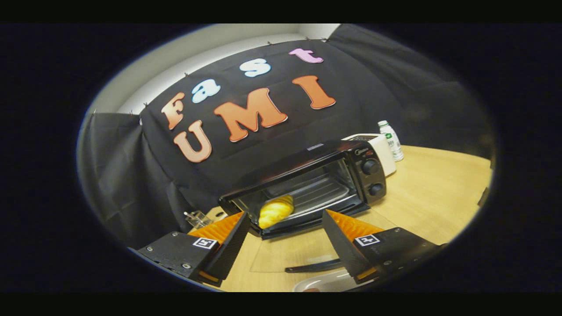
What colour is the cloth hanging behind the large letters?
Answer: The cloth is black.
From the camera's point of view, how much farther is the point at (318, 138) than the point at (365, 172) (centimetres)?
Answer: 51.5 cm
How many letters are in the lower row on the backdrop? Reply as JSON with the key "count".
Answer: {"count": 3}
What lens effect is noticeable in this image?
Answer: Strong fisheye distortion
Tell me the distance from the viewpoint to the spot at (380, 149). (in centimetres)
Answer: 32.8 cm
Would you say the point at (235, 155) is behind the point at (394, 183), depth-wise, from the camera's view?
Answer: yes
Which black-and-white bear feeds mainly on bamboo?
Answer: The giant panda
